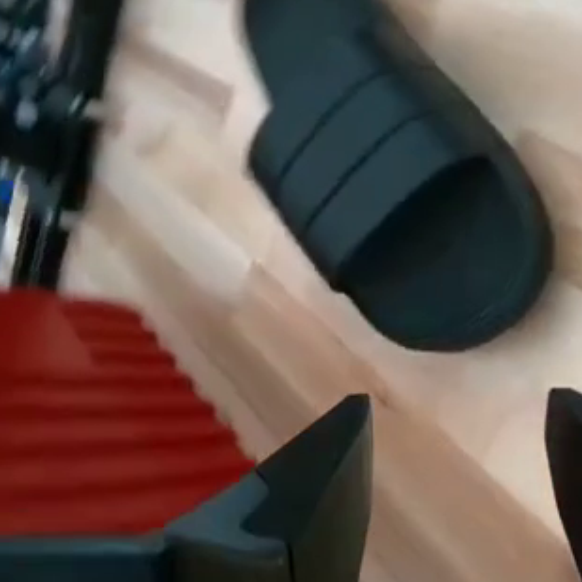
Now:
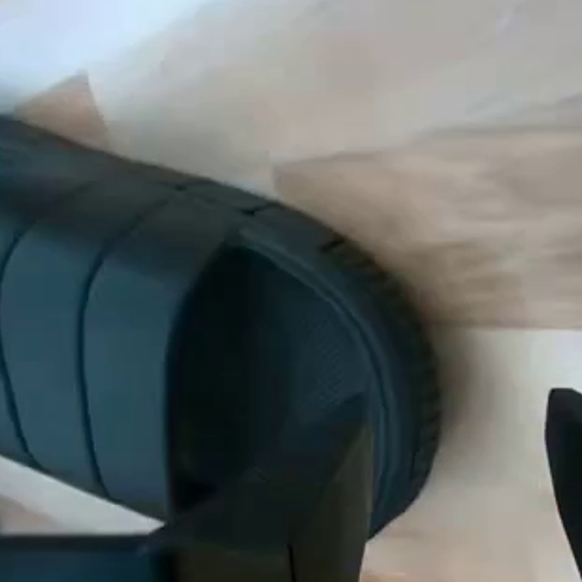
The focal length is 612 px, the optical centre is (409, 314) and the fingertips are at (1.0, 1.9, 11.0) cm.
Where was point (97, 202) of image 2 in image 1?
[429, 84]
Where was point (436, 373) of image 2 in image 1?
[538, 293]
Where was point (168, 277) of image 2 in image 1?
[444, 149]
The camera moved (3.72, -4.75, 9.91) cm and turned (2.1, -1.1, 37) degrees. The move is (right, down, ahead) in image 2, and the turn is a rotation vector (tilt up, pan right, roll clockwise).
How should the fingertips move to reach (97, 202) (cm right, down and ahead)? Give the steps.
Match in image 1: (429, 84)
Lens distortion: small
Corrected for the turn = (429, 84) rotated by (-2.1, 1.1, -37) degrees = (306, 138)
Shift in x = 306 - 97 = 209 px
Pixels from centre = 306 - 409 = -103 px
Depth = (focal length × move right - pixels from centre × move ahead) / shift = (612 × 3.72 - (-103) × 9.91) / 209 = (2276.64 - (-1020.73)) / 209 = 3297.37 / 209 = 15.8 cm
Right of the camera = (x - centre x) × depth / focal length = (97 - 409) × 15.8 / 612 = -8.1 cm
Down from the camera = (y - centre y) × depth / focal length = (202 - 314) × 15.8 / 612 = -2.9 cm
Offset = (right, down, depth) - fingertips = (-8.1, -2.9, 15.8) - (1.0, 1.9, 11.0) = (-9.1, -4.8, 4.8) cm
Would the fingertips close on that exact spot? no
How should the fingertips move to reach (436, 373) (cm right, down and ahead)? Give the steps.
Match in image 1: (538, 293)
Lens distortion: small
Corrected for the turn = (538, 293) rotated by (-2.1, 1.1, -37) degrees = (517, 237)
Shift in y = 237 - 373 = -136 px
Pixels from centre = 237 - 314 = -77 px
Depth = (focal length × move down - pixels from centre × move ahead) / shift = (612 × (-4.75) - (-77) × 9.91) / (-136) = (-2907 - (-763.07)) / (-136) = -2143.93 / (-136) = 15.8 cm
Right of the camera = (x - centre x) × depth / focal length = (436 - 409) × 15.8 / 612 = 0.7 cm
Down from the camera = (y - centre y) × depth / focal length = (373 - 314) × 15.8 / 612 = 1.5 cm
Offset = (right, down, depth) - fingertips = (0.7, 1.5, 15.8) - (1.0, 1.9, 11.0) = (-0.3, -0.4, 4.8) cm
Would the fingertips close on that exact spot? no
